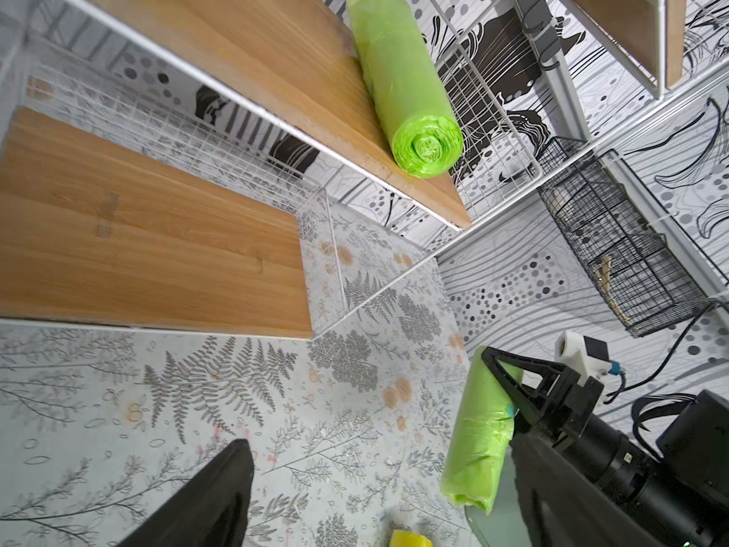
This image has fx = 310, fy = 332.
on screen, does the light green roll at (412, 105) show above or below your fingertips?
Above
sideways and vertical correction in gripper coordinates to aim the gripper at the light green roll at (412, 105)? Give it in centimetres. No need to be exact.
Right by 2cm; up by 9cm
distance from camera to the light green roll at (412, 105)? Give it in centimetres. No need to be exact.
~19cm
